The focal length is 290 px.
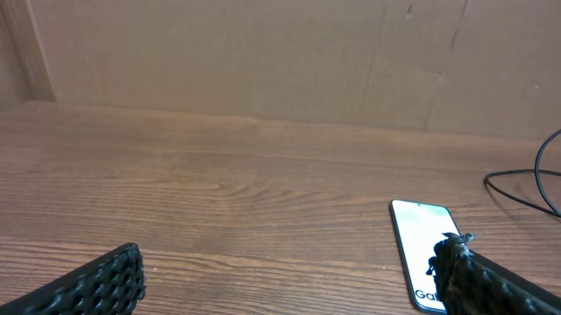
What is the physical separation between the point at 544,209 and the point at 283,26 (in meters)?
0.511

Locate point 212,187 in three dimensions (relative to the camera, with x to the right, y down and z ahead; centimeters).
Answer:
(-9.6, 4.2, 39.9)

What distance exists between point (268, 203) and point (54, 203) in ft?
0.870

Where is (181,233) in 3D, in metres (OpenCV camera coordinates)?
(-0.113, 0.085, 0.322)

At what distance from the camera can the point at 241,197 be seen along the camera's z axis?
386 mm

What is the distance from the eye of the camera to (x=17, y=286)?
255 millimetres

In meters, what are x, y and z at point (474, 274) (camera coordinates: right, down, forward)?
(0.048, 0.029, 0.071)

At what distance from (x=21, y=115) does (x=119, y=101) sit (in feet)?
0.571

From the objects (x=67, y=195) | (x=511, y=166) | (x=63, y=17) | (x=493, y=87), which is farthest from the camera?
(x=493, y=87)

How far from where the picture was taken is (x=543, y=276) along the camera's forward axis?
0.304 metres

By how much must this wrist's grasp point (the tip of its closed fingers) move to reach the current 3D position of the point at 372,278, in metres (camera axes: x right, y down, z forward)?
(0.094, 0.089, 0.193)

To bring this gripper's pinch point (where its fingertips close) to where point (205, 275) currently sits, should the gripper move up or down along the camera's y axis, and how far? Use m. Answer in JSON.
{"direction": "down", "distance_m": 0.081}

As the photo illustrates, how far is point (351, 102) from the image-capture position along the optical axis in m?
0.605

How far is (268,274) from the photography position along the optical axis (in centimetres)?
28.4

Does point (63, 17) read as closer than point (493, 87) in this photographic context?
Yes

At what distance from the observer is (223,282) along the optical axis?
0.273m

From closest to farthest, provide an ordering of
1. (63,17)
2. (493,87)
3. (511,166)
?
(511,166)
(63,17)
(493,87)

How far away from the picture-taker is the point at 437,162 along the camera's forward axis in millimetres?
505

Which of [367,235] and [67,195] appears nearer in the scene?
[367,235]

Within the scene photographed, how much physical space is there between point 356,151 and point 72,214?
1.425 ft

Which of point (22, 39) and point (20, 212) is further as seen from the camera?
point (22, 39)

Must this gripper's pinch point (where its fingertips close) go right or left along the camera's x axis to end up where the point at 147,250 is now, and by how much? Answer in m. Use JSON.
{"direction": "left", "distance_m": 0.140}

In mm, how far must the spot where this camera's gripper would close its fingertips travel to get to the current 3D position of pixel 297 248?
231

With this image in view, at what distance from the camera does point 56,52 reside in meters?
0.575

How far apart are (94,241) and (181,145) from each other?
0.224m

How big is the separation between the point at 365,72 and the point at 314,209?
33.8 cm

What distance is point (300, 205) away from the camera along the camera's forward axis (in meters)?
0.380
